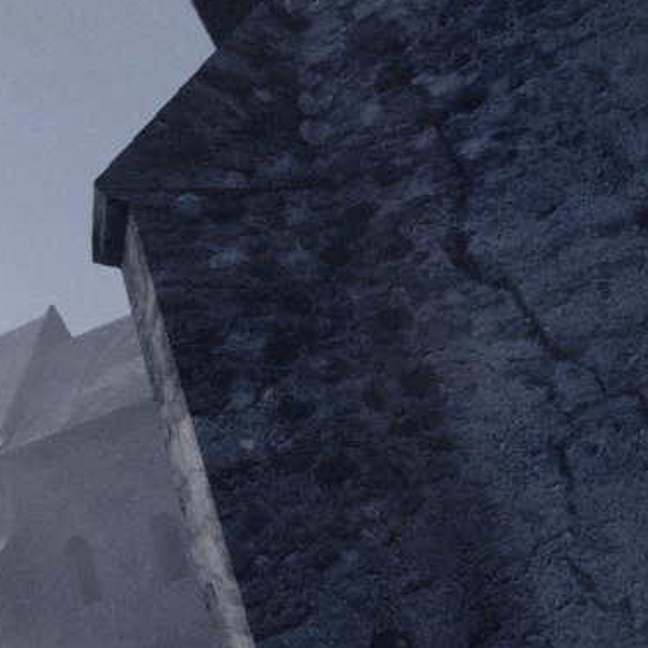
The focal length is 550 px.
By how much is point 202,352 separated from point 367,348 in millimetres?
862

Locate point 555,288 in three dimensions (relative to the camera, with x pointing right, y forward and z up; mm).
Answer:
(1111, 2882, 150)

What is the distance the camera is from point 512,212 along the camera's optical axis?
302cm

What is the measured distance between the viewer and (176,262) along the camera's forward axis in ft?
8.50

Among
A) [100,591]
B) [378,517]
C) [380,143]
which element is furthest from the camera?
[100,591]

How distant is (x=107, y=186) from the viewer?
256 cm

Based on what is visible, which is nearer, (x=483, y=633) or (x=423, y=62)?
(x=483, y=633)

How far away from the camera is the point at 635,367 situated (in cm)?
273

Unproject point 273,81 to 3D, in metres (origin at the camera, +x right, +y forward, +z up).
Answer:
(-0.31, 3.30, 1.35)

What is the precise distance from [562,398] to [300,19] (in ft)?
8.72

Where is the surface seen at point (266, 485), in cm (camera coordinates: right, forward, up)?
(-26, 230, -70)

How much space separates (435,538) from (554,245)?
61.2 inches

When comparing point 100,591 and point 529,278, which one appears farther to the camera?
point 100,591

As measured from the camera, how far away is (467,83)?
3252 millimetres

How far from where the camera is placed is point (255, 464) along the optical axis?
7.62ft

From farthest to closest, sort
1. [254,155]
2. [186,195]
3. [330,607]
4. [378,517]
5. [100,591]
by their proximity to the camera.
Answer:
[100,591] > [254,155] > [186,195] > [378,517] > [330,607]

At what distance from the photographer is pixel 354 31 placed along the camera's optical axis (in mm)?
3472

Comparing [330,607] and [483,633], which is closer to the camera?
[330,607]

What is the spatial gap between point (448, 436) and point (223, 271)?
1.38 m

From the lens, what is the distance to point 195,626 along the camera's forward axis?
13.7m

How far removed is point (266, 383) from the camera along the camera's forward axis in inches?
99.0

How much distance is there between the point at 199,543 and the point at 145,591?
14.1m

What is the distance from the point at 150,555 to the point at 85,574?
2.33 metres
